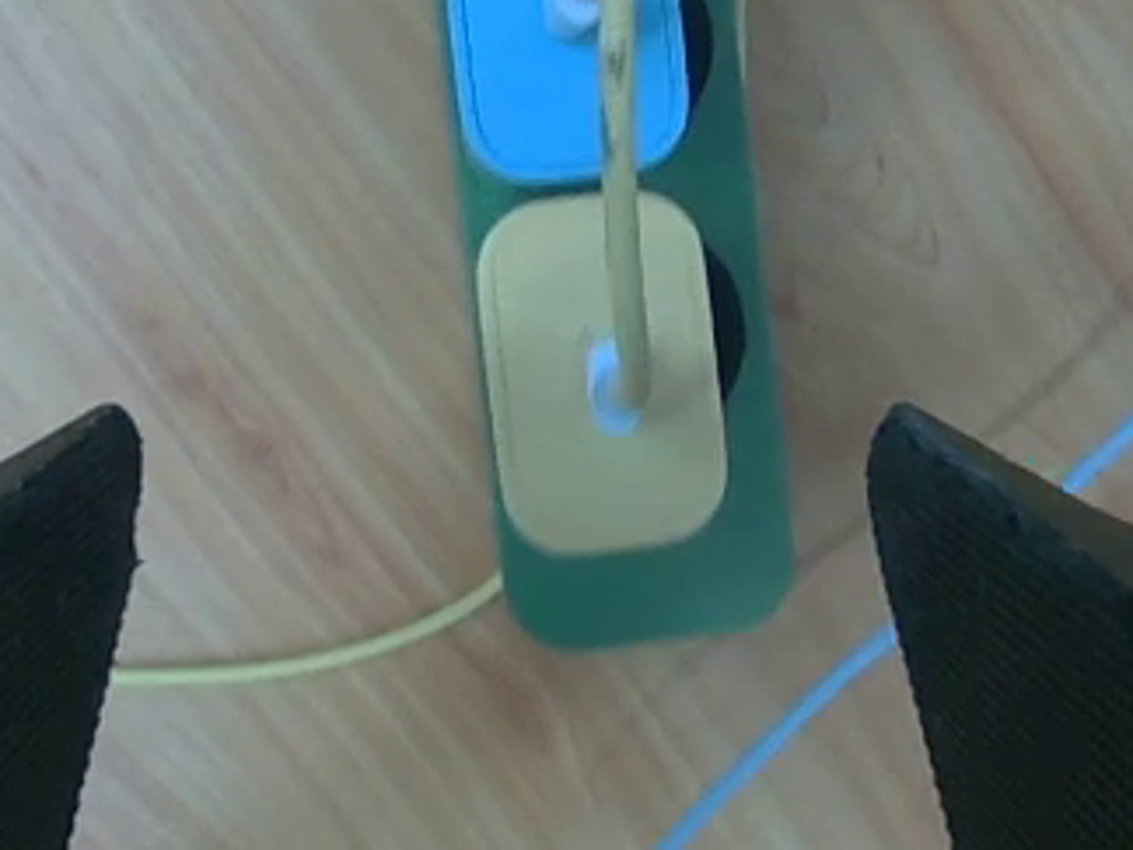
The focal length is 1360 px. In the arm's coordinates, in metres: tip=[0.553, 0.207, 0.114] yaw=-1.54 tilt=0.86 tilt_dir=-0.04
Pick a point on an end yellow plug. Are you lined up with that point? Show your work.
End yellow plug: at (589, 487)
Where the gripper would land if lowered straight down: (498, 433)
Gap right in the image ≈ 0.011 m
Gap up in the image ≈ -0.006 m
Image right, in the arm's axes = (cos(yaw), sin(yaw)) = (cos(-1.54), sin(-1.54)) = (0.031, -1.000)
Image up, in the arm's axes = (-sin(yaw), cos(yaw)) = (1.000, 0.031)
Move = gap right × image right + gap up × image up = 0.011 × (0.031, -1.000) + (-0.006) × (1.000, 0.031) = (-0.006, -0.011) m
Goal = tip + move = (0.553, 0.207) + (-0.006, -0.011) = (0.547, 0.196) m
Length of the move = √((-0.006)² + (-0.011)²) = 0.013 m
Lined up (within 0.02 m)? 0.013 < 0.02, so yes
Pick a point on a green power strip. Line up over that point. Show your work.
Green power strip: at (715, 582)
Where the gripper would land if lowered straight down: (498, 433)
Gap right in the image ≈ 0.034 m
Gap up in the image ≈ -0.027 m
Image right, in the arm's axes = (cos(yaw), sin(yaw)) = (cos(-1.54), sin(-1.54)) = (0.031, -1.000)
Image up, in the arm's axes = (-sin(yaw), cos(yaw)) = (1.000, 0.031)
Move = gap right × image right + gap up × image up = 0.034 × (0.031, -1.000) + (-0.027) × (1.000, 0.031) = (-0.026, -0.035) m
Goal = tip + move = (0.553, 0.207) + (-0.026, -0.035) = (0.527, 0.172) m
Length of the move = √((-0.026)² + (-0.035)²) = 0.044 m
Lined up before the move (within 0.02 m)? 0.044 ≥ 0.02, so no
